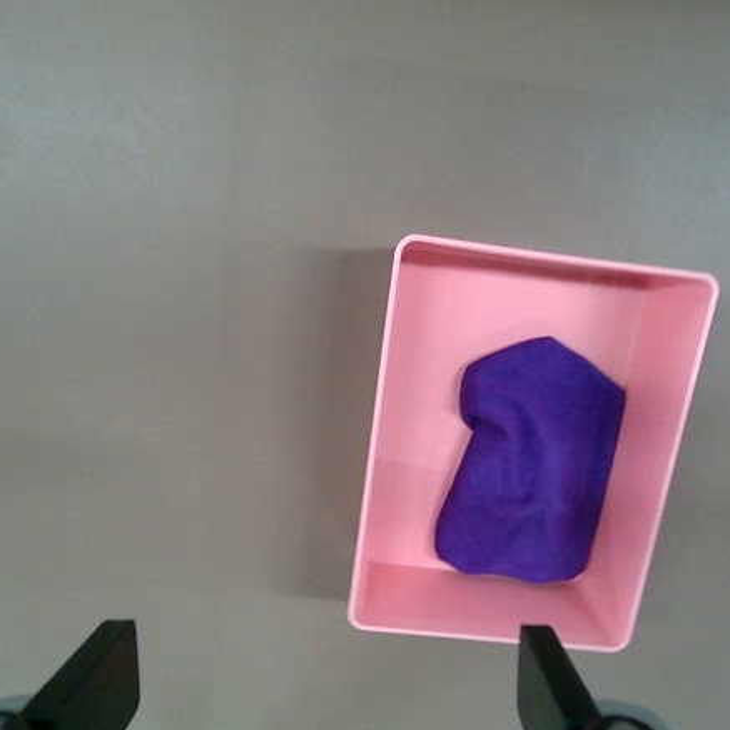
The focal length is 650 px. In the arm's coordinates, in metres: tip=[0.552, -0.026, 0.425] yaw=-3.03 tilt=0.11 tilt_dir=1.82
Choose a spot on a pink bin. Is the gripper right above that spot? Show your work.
Pink bin: pixel (465, 299)
Spot straight below the gripper: (353, 362)
Error right in the picture ≈ 0.099 m
Error up in the picture ≈ 0.055 m
Picture right, in the arm's axes = (cos(yaw), sin(yaw)) = (cos(-3.03), sin(-3.03)) = (-0.994, -0.111)
Picture up, in the arm's axes = (-sin(yaw), cos(yaw)) = (0.111, -0.994)
Move = error right * picture right + error up * picture up = 0.099 * (-0.994, -0.111) + 0.055 * (0.111, -0.994) = (-0.092, -0.066) m
New position = tip + move = (0.552, -0.026) + (-0.092, -0.066) = (0.460, -0.092) m
Length of the move = sqrt((-0.092)^2 + (-0.066)^2) = 0.113 m
Lined up (within 0.02 m)? 0.113 >= 0.02, so no
